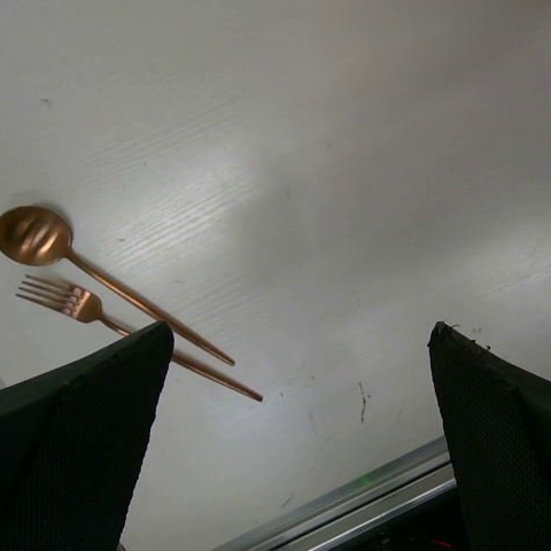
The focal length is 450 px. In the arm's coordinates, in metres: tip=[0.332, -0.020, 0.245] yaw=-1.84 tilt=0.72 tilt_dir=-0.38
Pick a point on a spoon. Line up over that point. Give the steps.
Spoon: at (33, 235)
Spot straight below the gripper: (283, 253)
Offset right in the picture ≈ -0.190 m
Offset up in the picture ≈ 0.016 m
Picture right, in the arm's axes = (cos(yaw), sin(yaw)) = (cos(-1.84), sin(-1.84)) = (-0.266, -0.964)
Picture up, in the arm's axes = (-sin(yaw), cos(yaw)) = (0.964, -0.266)
Move = offset right × picture right + offset up × picture up = -0.190 × (-0.266, -0.964) + 0.016 × (0.964, -0.266) = (0.066, 0.179) m
New position = tip + move = (0.332, -0.020) + (0.066, 0.179) = (0.398, 0.159) m
Length of the move = √(0.066² + 0.179²) = 0.191 m
Lined up before the move (within 0.02 m)? 0.191 ≥ 0.02, so no
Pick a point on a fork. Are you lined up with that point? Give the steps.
Fork: at (69, 299)
Spot straight below the gripper: (283, 253)
Offset right in the picture ≈ -0.176 m
Offset up in the picture ≈ -0.036 m
Picture right, in the arm's axes = (cos(yaw), sin(yaw)) = (cos(-1.84), sin(-1.84)) = (-0.266, -0.964)
Picture up, in the arm's axes = (-sin(yaw), cos(yaw)) = (0.964, -0.266)
Move = offset right × picture right + offset up × picture up = -0.176 × (-0.266, -0.964) + (-0.036) × (0.964, -0.266) = (0.012, 0.179) m
New position = tip + move = (0.332, -0.020) + (0.012, 0.179) = (0.344, 0.159) m
Length of the move = √(0.012² + 0.179²) = 0.179 m
Lined up (within 0.02 m)? 0.179 ≥ 0.02, so no
